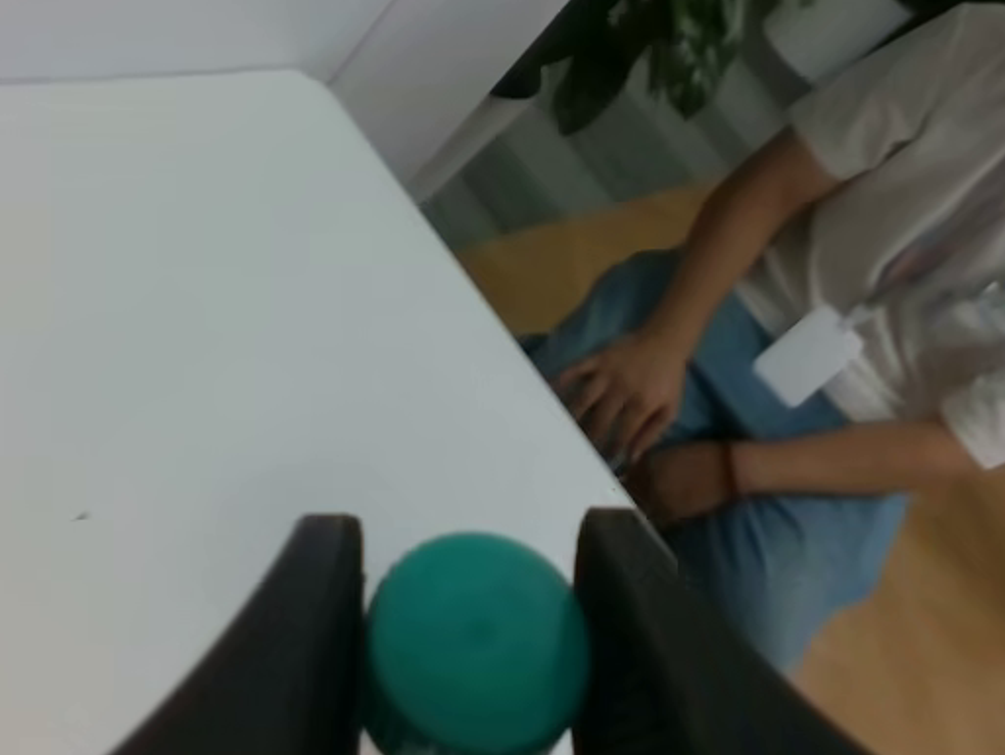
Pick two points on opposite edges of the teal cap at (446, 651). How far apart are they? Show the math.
Physical size ≈ 1.9 cm
Edge pixels: (367, 651), (588, 651)
Apparent size = 588 - 367 = 221 px
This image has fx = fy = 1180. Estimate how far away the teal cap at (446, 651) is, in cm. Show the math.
Depth = focal length · physical size / apparent size = 1180 · 1.9 / 221 = 10.1 cm
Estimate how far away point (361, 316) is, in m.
0.658
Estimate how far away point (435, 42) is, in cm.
93.1
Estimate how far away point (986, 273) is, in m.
1.124
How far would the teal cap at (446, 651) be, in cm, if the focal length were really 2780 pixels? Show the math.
Depth = focal length · physical size / apparent size = 2780 · 1.9 / 221 = 23.9 cm
